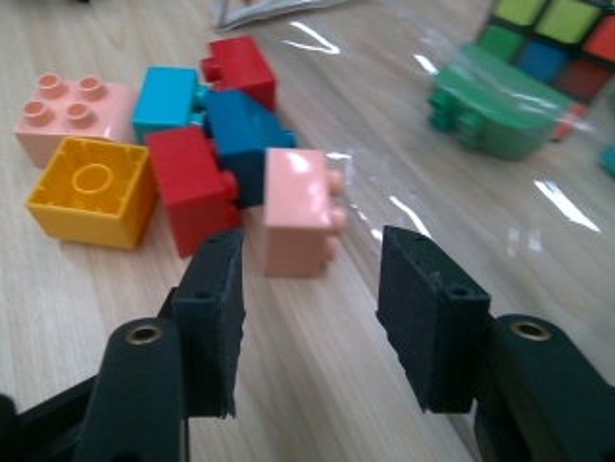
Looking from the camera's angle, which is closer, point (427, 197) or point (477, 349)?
point (477, 349)

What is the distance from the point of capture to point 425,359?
0.08 metres

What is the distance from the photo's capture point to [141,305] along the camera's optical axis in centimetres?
13.6

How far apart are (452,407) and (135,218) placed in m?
0.11

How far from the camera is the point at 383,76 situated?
21.7 cm

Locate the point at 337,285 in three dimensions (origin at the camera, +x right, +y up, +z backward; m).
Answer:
(0.010, -0.019, -0.148)

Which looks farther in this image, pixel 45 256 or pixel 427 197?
pixel 427 197

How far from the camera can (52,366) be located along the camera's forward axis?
0.12 meters

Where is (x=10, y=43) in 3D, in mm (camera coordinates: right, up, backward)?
(-154, 97, -205)

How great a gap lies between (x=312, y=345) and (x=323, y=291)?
20 millimetres

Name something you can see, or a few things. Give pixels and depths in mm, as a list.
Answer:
- pale pink brick [295, 214]: 125 mm
- green brick [494, 108]: 166 mm

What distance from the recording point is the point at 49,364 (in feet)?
0.40

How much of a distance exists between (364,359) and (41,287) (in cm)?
11.0

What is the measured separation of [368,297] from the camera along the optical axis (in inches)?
5.80

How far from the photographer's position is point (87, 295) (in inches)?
5.35

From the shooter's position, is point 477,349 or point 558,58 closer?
point 477,349

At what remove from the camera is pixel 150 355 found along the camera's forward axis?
2.40 inches

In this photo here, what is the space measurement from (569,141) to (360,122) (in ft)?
0.32
